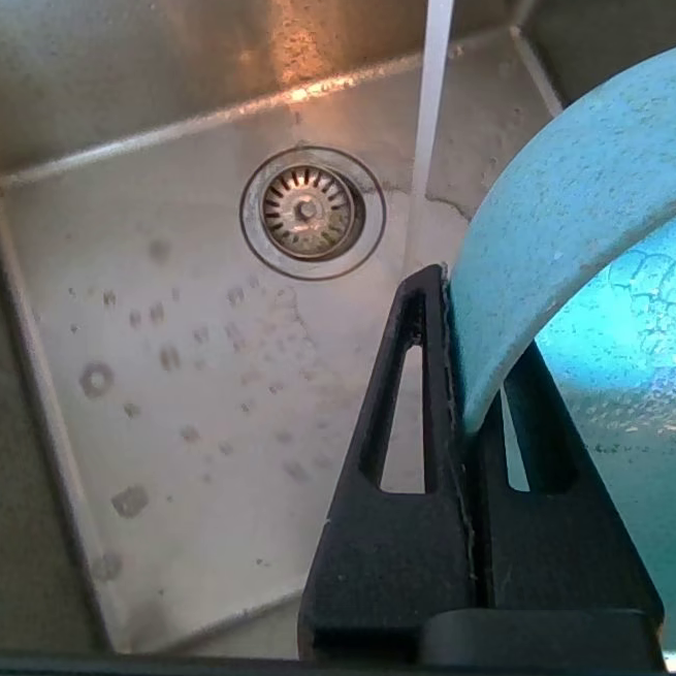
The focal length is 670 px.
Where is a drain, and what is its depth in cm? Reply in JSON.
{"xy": [311, 205], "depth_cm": 54.2}
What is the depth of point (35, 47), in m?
0.421
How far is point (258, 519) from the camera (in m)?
0.481
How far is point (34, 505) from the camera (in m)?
0.426
